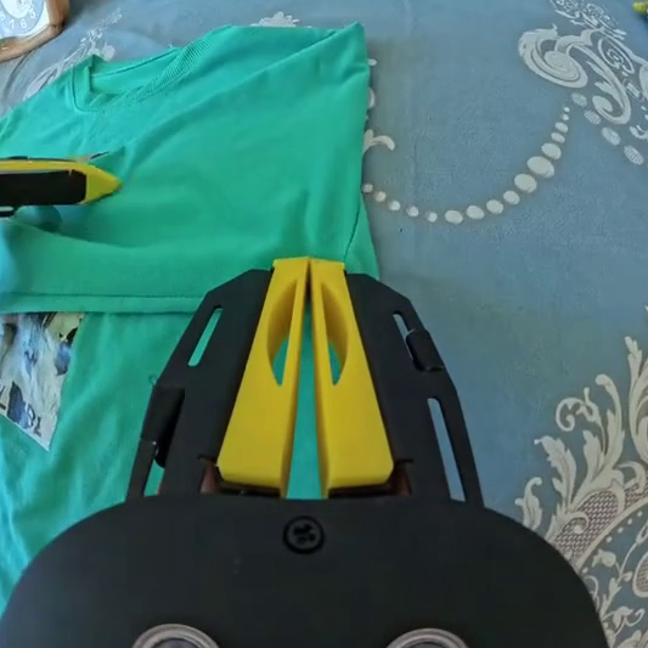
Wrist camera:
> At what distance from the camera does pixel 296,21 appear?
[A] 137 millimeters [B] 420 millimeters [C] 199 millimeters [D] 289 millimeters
D
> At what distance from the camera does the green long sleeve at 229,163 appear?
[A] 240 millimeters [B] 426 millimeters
A
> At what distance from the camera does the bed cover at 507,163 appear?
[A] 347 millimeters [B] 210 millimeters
B
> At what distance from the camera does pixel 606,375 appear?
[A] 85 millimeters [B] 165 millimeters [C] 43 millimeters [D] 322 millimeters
B
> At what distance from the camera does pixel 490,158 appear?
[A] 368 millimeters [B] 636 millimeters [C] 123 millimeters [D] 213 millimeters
D
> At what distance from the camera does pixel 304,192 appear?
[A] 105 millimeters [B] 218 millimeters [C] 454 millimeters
B
